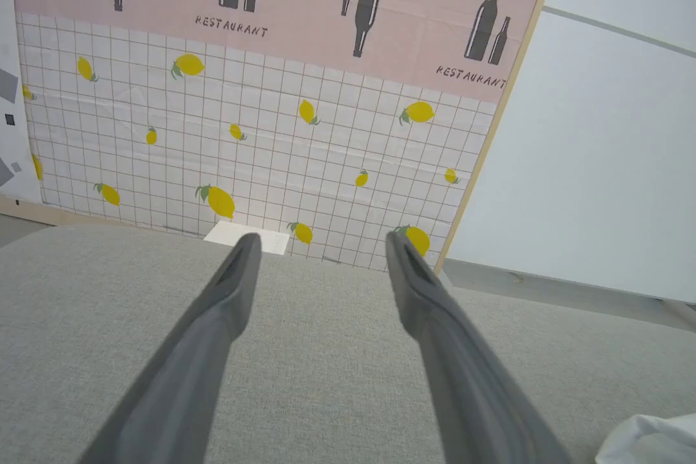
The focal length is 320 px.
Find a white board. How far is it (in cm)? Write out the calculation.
Position in the image: (595, 210)
Edge pixels: (579, 281), (645, 42)
Size in pixels = √((645 − 579)² + (281 − 42)²) = 248 px
Real size ≈ 81.8 cm
Distance from the camera = focal length × real size / size in pixels = 320 × 81.8 / 248 = 105.5 cm
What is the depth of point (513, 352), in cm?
33.2
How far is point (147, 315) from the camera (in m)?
0.30
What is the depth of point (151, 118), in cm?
87.3
